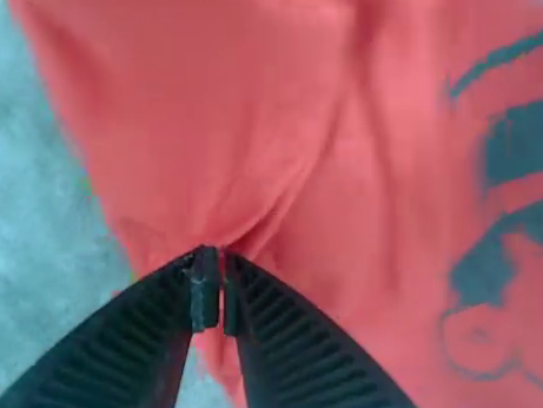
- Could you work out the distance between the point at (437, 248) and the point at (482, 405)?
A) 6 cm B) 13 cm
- A
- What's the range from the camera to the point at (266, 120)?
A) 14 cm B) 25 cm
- A
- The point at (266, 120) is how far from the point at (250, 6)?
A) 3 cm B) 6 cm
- A
